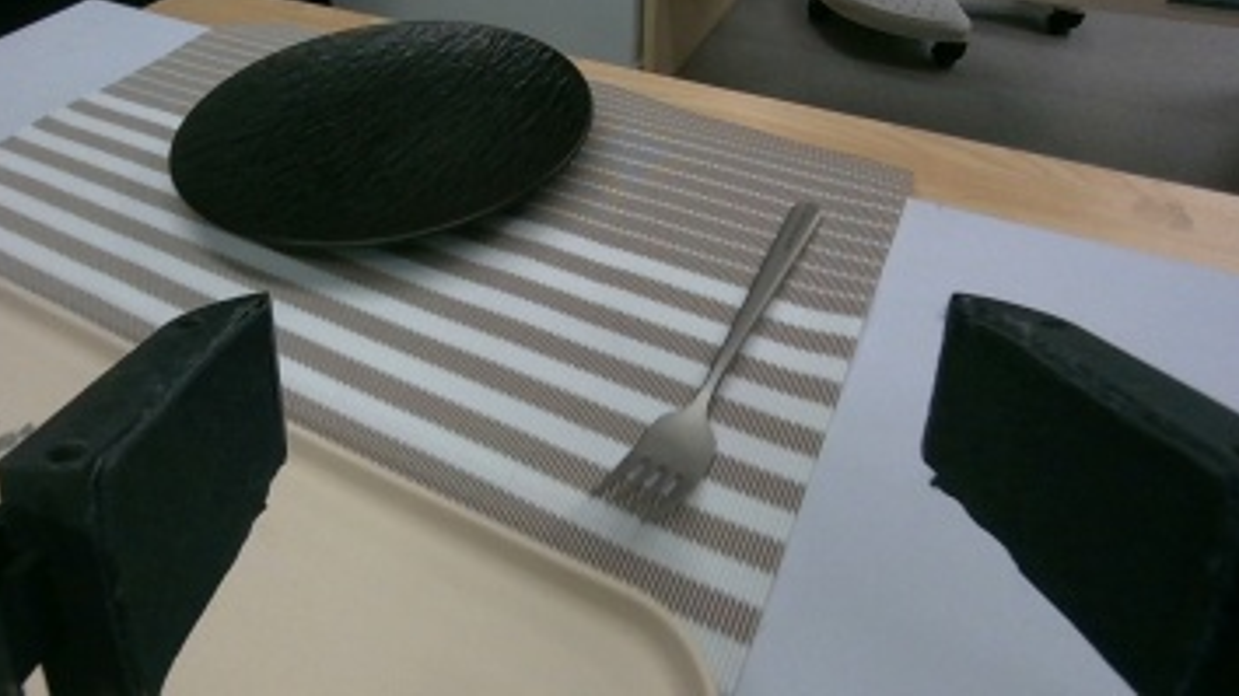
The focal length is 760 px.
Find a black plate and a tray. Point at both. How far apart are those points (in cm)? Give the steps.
Black plate: pixel (393, 127), depth ≈ 39.7 cm
Tray: pixel (383, 599), depth ≈ 21.7 cm
Difference across the image ≈ 17.3 cm
Depth difference = 39.7 - 21.7 = 18.0 cm
Straight-line distance = √(difference across the image² + depth difference²) = √(17.3² + 18.0²) = 25.0 cm
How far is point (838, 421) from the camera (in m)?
0.258
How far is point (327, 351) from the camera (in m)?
0.293
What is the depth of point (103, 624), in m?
0.061
